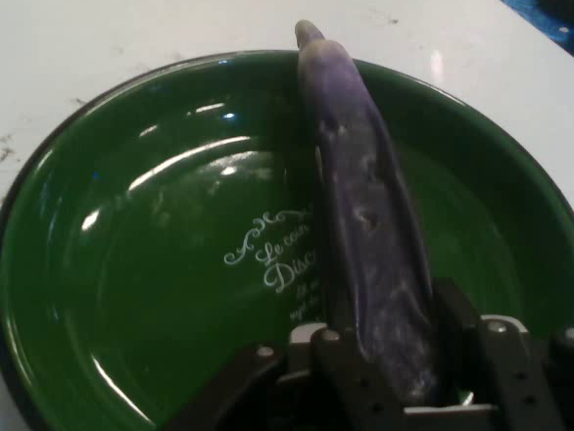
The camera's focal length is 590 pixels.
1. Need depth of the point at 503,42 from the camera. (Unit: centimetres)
37.8
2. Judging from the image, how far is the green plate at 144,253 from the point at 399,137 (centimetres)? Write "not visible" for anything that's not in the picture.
13.3
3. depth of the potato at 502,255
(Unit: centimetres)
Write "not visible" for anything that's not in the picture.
not visible
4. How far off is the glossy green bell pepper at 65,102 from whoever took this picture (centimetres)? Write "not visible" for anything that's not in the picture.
not visible
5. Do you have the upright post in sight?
nope
